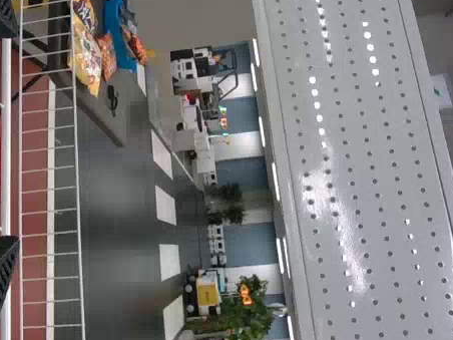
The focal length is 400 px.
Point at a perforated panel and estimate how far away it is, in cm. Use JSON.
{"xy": [371, 148], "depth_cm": 45.2}
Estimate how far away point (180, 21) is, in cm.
232.4
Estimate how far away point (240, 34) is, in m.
2.466
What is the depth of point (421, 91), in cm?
45.8
